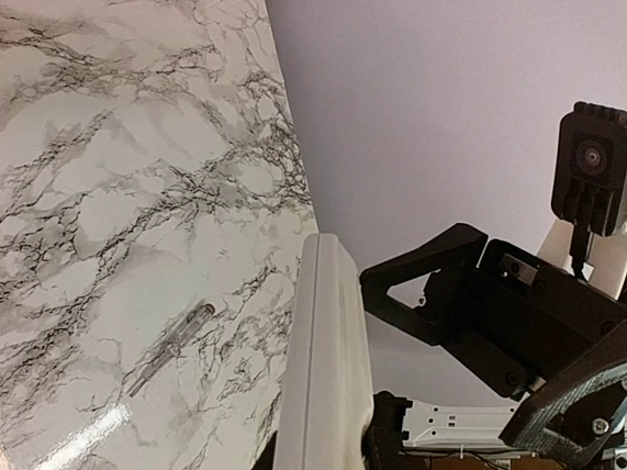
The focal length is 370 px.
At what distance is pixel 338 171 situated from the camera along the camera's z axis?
0.660m

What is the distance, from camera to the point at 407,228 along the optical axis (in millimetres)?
631

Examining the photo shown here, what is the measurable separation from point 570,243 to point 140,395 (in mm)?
340

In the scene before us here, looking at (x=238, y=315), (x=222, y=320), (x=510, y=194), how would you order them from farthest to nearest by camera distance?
1. (x=510, y=194)
2. (x=238, y=315)
3. (x=222, y=320)

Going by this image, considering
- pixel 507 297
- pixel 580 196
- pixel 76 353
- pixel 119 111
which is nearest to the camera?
pixel 580 196

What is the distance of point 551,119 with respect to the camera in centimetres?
48.5

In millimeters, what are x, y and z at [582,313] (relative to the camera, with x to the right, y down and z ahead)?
(116, 33, 128)

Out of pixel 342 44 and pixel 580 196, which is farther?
pixel 342 44

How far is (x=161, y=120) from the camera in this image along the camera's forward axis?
0.356 metres

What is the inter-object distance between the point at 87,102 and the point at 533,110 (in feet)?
1.951

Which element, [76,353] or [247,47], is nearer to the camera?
[76,353]

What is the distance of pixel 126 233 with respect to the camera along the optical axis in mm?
304

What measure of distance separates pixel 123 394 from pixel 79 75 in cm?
28.2

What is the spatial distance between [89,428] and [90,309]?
3.86 inches

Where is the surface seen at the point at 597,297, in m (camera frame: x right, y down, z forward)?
(0.120, 0.025, 0.123)

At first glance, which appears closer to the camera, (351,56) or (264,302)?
(264,302)

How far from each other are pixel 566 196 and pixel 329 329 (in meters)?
0.123

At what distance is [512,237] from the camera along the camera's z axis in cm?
55.7

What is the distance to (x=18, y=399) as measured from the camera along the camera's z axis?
0.612 ft

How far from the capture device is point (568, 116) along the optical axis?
12.8 centimetres

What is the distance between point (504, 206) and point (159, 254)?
0.512 m

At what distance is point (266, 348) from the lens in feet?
1.517

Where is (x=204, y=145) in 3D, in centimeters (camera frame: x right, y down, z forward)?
(-12.6, -10.4, 41.2)
